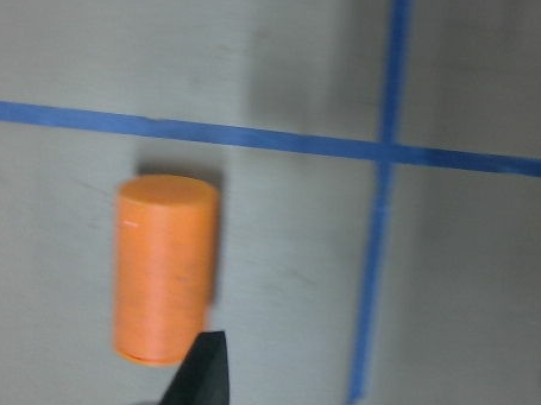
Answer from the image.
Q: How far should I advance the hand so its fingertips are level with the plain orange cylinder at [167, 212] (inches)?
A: around 3.5 in
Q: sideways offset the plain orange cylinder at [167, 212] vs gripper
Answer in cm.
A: 9.4 cm left
